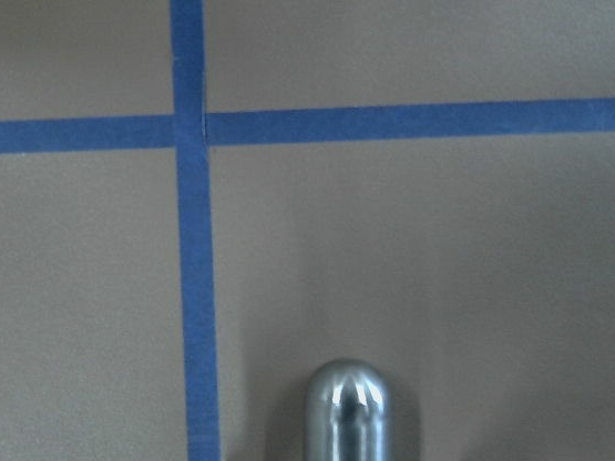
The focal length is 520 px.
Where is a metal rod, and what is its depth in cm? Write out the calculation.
Pixel: (348, 392)
Edge pixels: (305, 436), (388, 437)
Size in the image = √((388 - 305)² + (437 - 436)²) = 83 px
Actual size ≈ 2.4 cm
Depth = focal length × actual size / size in the image = 520 × 2.4 / 83 = 15.0 cm
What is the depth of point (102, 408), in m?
0.16
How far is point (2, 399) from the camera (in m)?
0.16
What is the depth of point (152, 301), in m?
0.15
